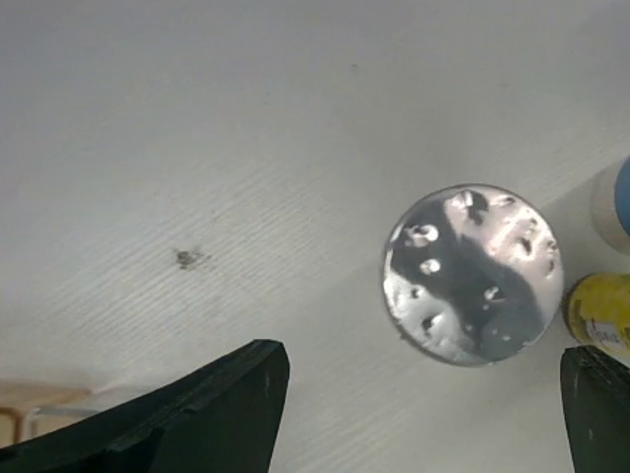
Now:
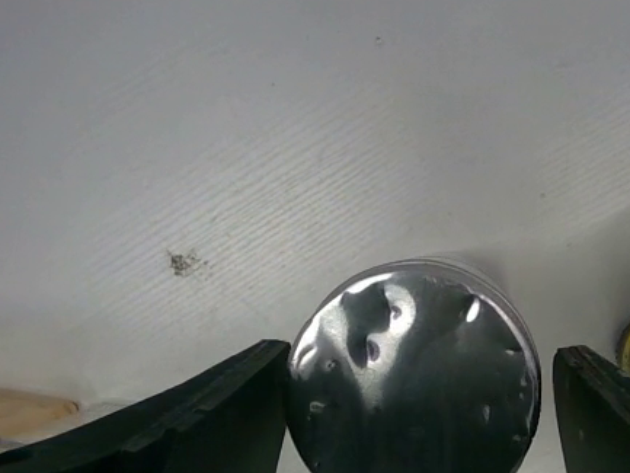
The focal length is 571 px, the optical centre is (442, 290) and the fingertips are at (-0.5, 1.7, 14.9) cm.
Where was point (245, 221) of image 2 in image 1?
[244, 219]
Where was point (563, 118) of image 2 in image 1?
[509, 126]
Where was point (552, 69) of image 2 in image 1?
[498, 87]
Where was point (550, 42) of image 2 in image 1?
[496, 66]
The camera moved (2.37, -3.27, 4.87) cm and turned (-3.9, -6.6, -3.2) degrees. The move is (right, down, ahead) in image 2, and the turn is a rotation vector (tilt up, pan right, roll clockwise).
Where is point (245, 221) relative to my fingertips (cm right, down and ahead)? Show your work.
Same point in image 1: (244, 219)
Lens distortion: small
With the camera's turn undone = (244, 219) rotated by (3.9, 6.6, 3.2) degrees = (319, 173)
Disparity in x = 319 − 245 = 74 px
Pixels from centre = 319 − 442 = -123 px
Depth = (focal length × move right − pixels from centre × move ahead) / disparity = (571 × 2.37 − (-123) × 4.87) / 74 = (1353.27 − (-599.01)) / 74 = 1952.28 / 74 = 26.4 cm
Right of the camera = (x − centre x) × depth / focal length = (245 − 442) × 26.4 / 571 = -9.1 cm
Down from the camera = (y − centre y) × depth / focal length = (221 − 290) × 26.4 / 571 = -3.2 cm
From the fingertips = (right, down, depth) − fingertips = (-9.1, -3.2, 26.4) − (-0.5, 1.7, 14.9) = (-8.6, -4.9, 11.5) cm
Between the fingers? no
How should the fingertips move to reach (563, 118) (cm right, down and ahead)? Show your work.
Same point in image 1: (509, 126)
Lens distortion: small
With the camera's turn undone = (509, 126) rotated by (3.9, 6.6, 3.2) degrees = (590, 85)
Disparity in y = 85 − 118 = -33 px
Pixels from centre = 85 − 290 = -205 px
Depth = (focal length × move down − pixels from centre × move ahead) / disparity = (571 × (-3.27) − (-205) × 4.87) / (-33) = (-1867.17 − (-998.35)) / (-33) = -868.82 / (-33) = 26.3 cm
Right of the camera = (x − centre x) × depth / focal length = (563 − 442) × 26.3 / 571 = 5.6 cm
Down from the camera = (y − centre y) × depth / focal length = (118 − 290) × 26.3 / 571 = -7.9 cm
From the fingertips = (right, down, depth) − fingertips = (5.6, -7.9, 26.3) − (-0.5, 1.7, 14.9) = (6.1, -9.6, 11.4) cm
Between the fingers? no
